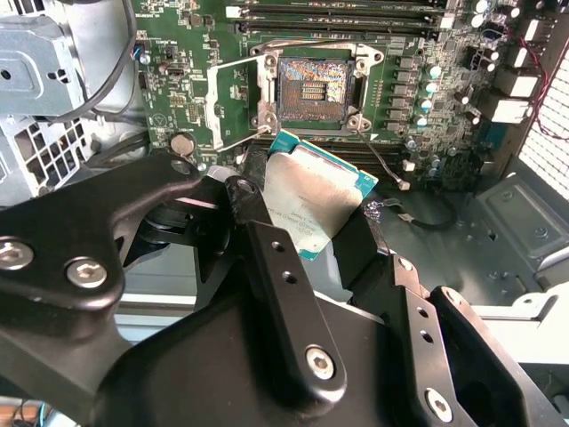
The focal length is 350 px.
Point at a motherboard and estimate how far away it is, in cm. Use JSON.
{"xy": [394, 76], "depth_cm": 27.7}
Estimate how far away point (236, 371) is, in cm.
6.2
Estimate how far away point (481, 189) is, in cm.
30.9
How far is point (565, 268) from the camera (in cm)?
20.8
